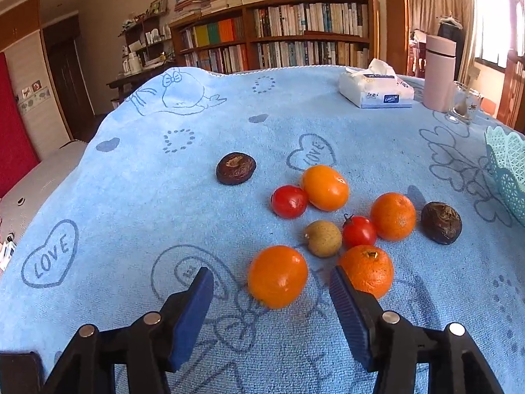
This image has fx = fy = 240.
Which one is deeper in the image, the tissue pack or the orange tomato located at (278, 271)?

The tissue pack, by depth.

Verify: width of the orange tomato located at (278, 271) > 90 millimeters? Answer yes or no.

no

